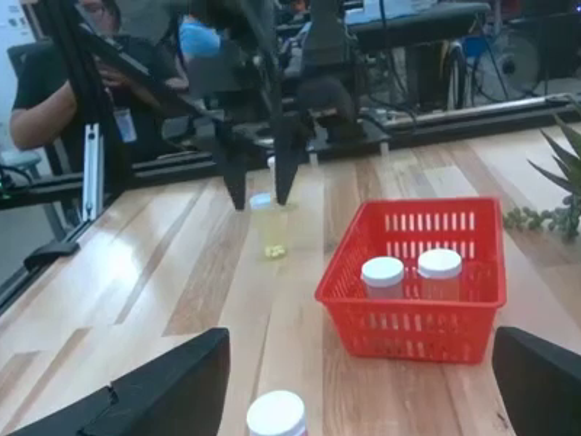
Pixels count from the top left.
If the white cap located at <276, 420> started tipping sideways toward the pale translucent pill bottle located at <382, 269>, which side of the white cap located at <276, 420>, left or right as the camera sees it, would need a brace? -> right
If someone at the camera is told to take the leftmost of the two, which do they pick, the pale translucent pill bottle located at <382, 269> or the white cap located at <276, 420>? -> the white cap
